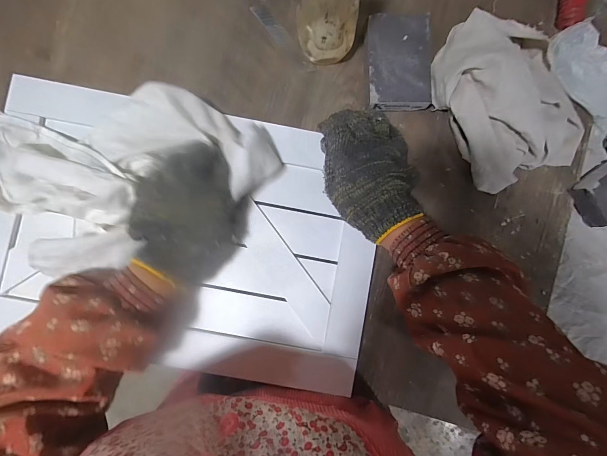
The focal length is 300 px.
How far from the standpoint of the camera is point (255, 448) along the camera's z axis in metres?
0.201

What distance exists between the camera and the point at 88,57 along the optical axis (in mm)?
347

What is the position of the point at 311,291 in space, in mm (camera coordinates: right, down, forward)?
(10, 68, 328)

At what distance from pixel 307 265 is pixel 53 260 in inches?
9.41

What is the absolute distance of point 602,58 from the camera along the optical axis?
0.359 m

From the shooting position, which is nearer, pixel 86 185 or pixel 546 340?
pixel 546 340

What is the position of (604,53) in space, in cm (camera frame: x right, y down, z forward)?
(36.4, -21.0, 35.8)

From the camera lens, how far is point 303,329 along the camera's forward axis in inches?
12.82

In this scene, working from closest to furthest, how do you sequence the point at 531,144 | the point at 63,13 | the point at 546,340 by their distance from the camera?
the point at 546,340 < the point at 531,144 < the point at 63,13

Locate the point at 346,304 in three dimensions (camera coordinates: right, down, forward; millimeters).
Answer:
(47, 83, 328)

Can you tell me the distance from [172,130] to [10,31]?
0.790ft

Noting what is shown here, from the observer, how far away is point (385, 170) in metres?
0.280

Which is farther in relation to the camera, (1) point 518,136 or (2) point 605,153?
(2) point 605,153

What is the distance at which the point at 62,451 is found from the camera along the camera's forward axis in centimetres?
22.0

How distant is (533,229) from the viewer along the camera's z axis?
351mm

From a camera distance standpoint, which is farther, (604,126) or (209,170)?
(604,126)

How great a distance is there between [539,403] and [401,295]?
0.374ft

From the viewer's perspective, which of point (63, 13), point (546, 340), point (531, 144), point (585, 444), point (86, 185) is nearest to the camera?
point (585, 444)

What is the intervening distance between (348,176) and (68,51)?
0.351 m

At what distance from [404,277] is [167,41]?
14.36 inches

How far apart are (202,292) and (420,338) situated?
0.228 m

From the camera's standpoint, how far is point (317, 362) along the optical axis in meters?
0.322

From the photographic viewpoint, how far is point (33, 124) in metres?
0.325
